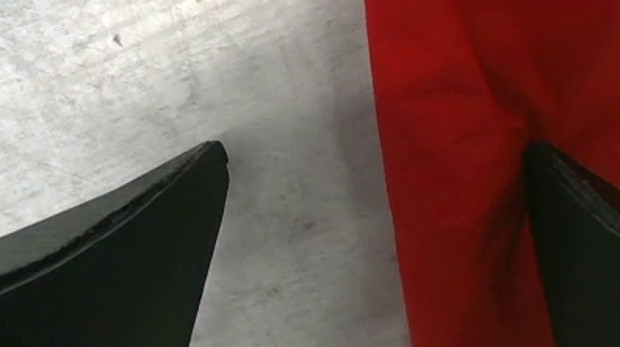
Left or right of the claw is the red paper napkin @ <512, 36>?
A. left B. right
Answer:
B
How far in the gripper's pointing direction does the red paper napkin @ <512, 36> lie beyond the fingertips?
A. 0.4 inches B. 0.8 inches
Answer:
B
